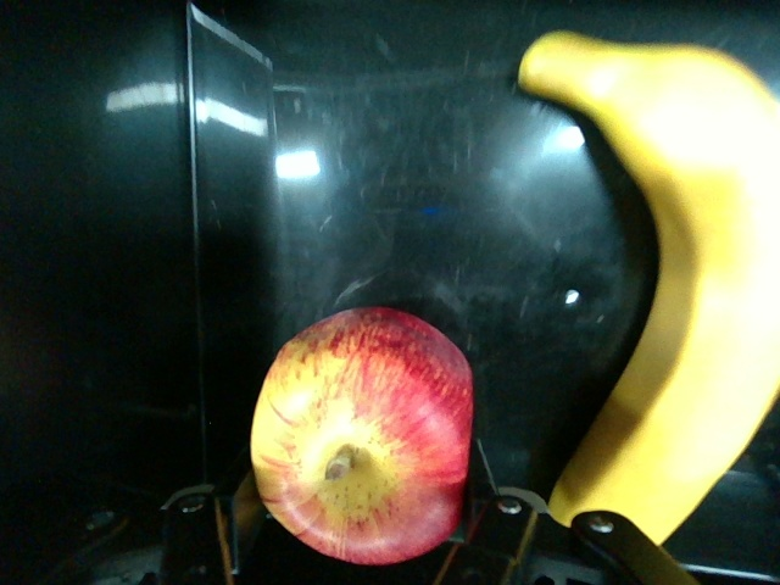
Using a camera-centered coordinate system with x right, y up, z backward, where is the banana, in inches?
[3.6, -0.1, -5.8]
Taking the camera as the origin, where is the apple? Express it as x, y, z in inches along x right, y up, z backward.
[-0.3, -1.4, -4.8]
